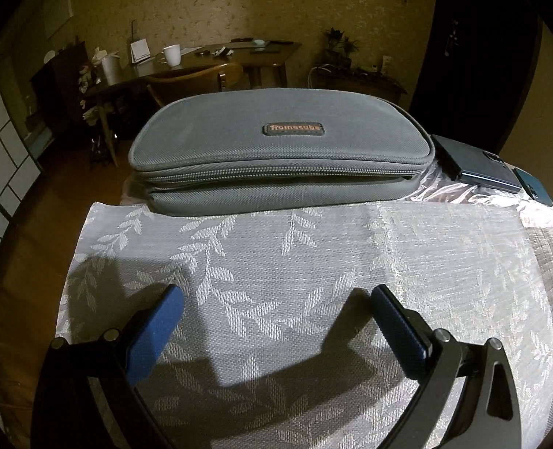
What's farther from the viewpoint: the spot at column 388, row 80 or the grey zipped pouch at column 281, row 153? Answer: spot at column 388, row 80
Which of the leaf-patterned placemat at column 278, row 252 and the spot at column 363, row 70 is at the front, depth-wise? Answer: leaf-patterned placemat at column 278, row 252
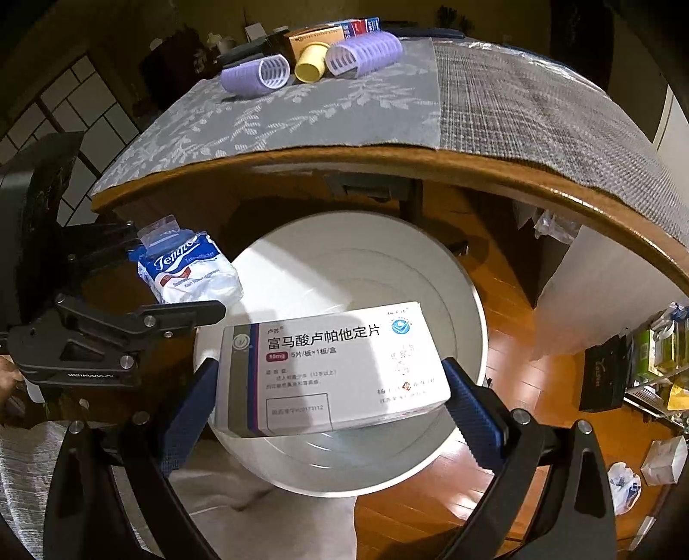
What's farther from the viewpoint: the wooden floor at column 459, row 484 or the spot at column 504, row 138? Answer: wooden floor at column 459, row 484
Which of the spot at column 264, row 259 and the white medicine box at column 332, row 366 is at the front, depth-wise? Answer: white medicine box at column 332, row 366
